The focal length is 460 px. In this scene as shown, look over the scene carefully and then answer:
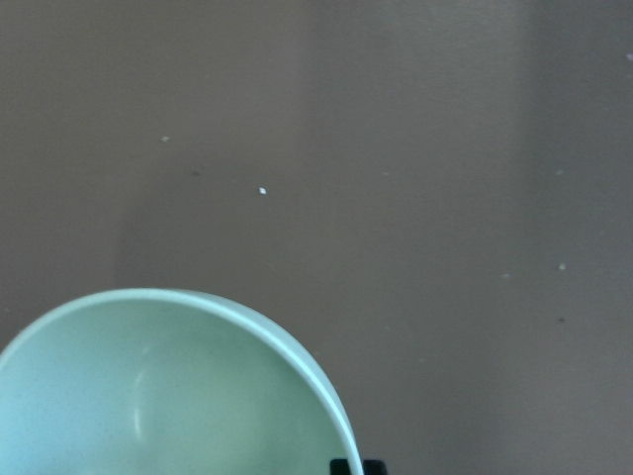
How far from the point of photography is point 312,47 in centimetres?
22.9

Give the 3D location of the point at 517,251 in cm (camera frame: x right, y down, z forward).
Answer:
(9.4, 0.7, 21.4)

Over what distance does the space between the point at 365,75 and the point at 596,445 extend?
0.206m

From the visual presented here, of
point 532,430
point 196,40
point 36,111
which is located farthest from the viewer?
point 36,111

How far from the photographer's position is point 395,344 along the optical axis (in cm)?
22.8

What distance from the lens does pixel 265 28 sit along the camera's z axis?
0.767 feet

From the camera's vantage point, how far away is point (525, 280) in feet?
0.702

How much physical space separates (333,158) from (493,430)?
0.504 feet

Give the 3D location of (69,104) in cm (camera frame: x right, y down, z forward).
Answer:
(-14.1, -7.5, 26.0)

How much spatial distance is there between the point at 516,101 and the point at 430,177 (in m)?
0.051

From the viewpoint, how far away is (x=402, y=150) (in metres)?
0.223

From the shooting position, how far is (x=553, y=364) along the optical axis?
0.213 meters

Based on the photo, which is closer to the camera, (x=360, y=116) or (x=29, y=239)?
(x=360, y=116)

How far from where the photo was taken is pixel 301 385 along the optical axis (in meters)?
0.190

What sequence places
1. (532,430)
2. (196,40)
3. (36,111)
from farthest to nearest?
(36,111)
(196,40)
(532,430)

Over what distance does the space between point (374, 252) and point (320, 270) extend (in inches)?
1.14

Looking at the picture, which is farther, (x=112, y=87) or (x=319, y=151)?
(x=112, y=87)

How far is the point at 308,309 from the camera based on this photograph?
0.776 ft

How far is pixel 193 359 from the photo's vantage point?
0.624 feet

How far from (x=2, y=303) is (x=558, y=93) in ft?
1.073

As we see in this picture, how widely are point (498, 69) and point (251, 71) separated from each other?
12.1cm

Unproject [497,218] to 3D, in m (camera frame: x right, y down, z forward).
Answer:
(0.084, -0.008, 0.215)
